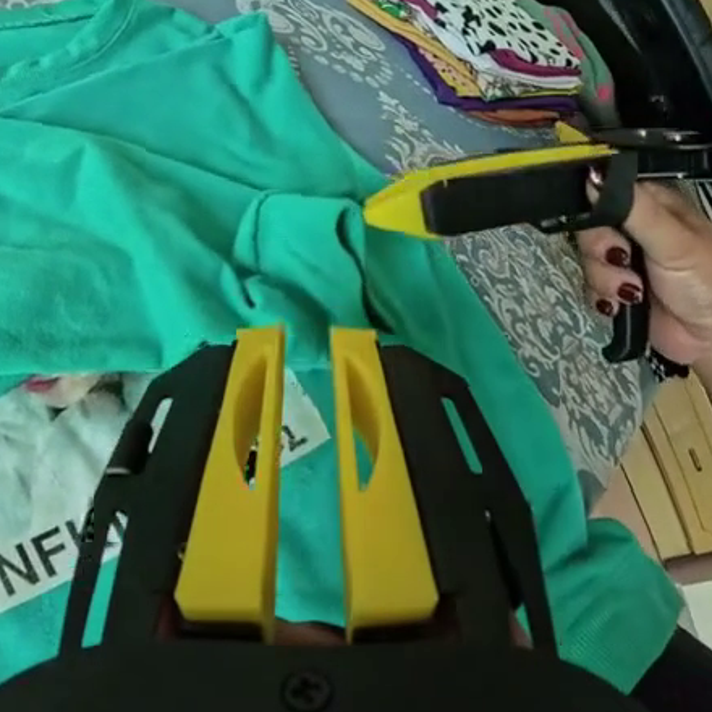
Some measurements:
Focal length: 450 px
1. Estimate, in the real 3D scene, the distance from the point at (502, 118) to the point at (102, 185). Reply in plain English.
The Euclidean distance from the point at (502, 118) to the point at (102, 185) measures 93.6cm.
2. Distance of the point at (644, 630) from the lens? Reply in plain English.
The point at (644, 630) is at a depth of 35.0cm.
3. What distance separates the point at (698, 453) from the camera? Reply in plain English.
As far as I can tell, the point at (698, 453) is 190.3cm from the camera.
4. is the point at (34, 649) nearer to camera compared to the point at (502, 118)
True or false?
True
